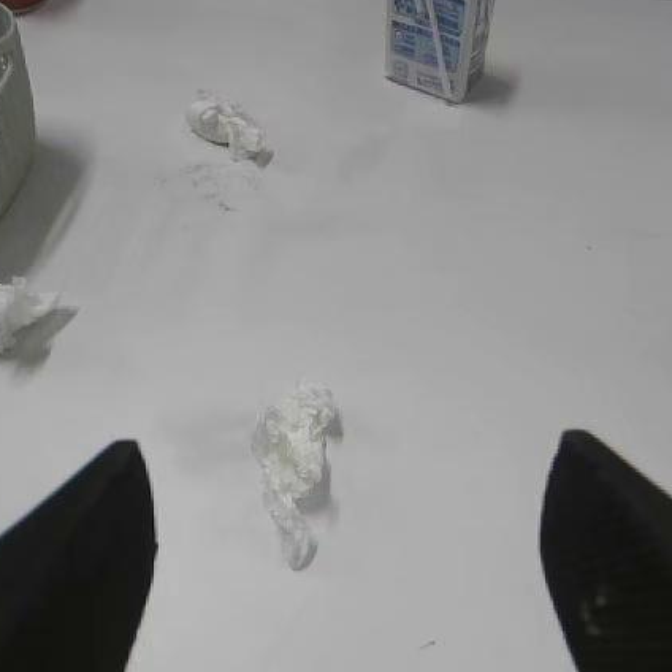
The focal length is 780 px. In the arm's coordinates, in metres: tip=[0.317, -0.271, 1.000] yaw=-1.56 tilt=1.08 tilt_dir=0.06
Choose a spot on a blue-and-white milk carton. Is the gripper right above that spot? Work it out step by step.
Blue-and-white milk carton: pixel (438, 38)
Spot straight below the gripper: below the picture
Error right in the picture: about 0.049 m
Error up in the picture: about 0.405 m
Picture right, in the arm's axes = (cos(yaw), sin(yaw)) = (cos(-1.56), sin(-1.56)) = (0.011, -1.000)
Picture up, in the arm's axes = (-sin(yaw), cos(yaw)) = (1.000, 0.011)
Move = error right * picture right + error up * picture up = 0.049 * (0.011, -1.000) + 0.405 * (1.000, 0.011) = (0.406, -0.045) m
New position = tip + move = (0.317, -0.271) + (0.406, -0.045) = (0.723, -0.316) m
Distance to move = sqrt(0.406^2 + (-0.045)^2) = 0.408 m
Lined up (within 0.02 m)? 0.408 >= 0.02, so no
